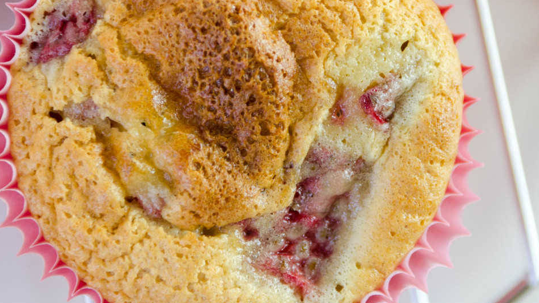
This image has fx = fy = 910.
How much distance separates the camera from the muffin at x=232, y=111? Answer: 123mm
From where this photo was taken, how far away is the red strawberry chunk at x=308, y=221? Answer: 128mm
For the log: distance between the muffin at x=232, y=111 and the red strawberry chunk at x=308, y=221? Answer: 19mm
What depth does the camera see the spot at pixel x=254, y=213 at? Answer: 124mm
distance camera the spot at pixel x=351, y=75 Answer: 126mm
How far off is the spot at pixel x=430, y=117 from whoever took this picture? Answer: 129mm
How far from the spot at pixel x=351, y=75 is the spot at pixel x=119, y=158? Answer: 34mm
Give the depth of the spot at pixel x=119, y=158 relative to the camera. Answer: 124mm
